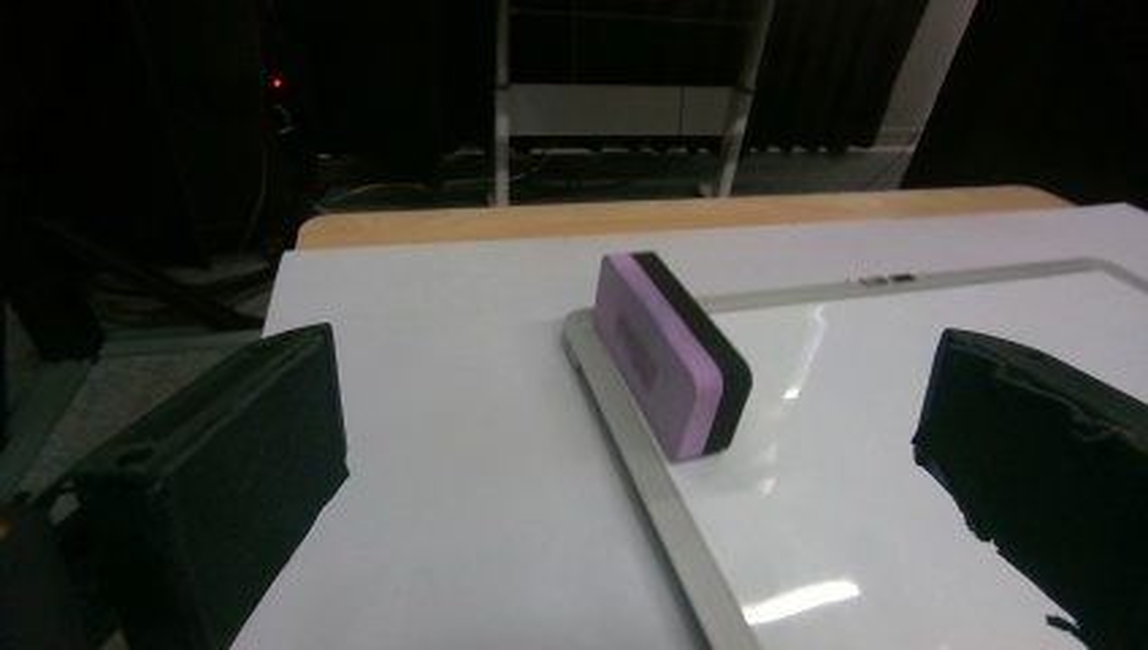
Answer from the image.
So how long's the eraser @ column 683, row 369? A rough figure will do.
0.11m or so.

